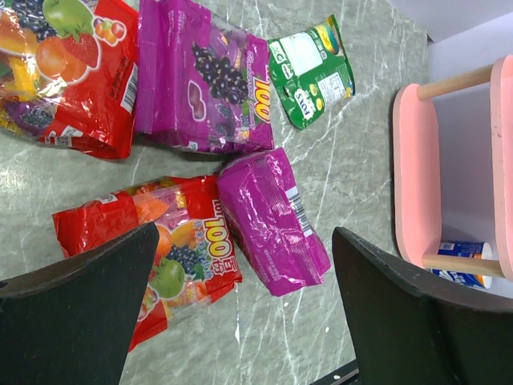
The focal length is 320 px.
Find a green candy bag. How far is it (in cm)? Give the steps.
Position in the image: (310, 71)
Edge pixels: (297, 34), (327, 107)
Size in the image = √((327 - 297)² + (107 - 34)²) = 79 px
Actual size ≈ 11.8 cm
Depth = focal length × actual size / size in the image = 320 × 11.8 / 79 = 47.8 cm
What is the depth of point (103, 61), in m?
0.26
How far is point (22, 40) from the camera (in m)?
0.23
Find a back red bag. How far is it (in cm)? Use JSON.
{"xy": [195, 268], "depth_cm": 31.7}
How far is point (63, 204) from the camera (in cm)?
29.5
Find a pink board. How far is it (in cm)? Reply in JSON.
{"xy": [415, 123], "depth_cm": 66.0}
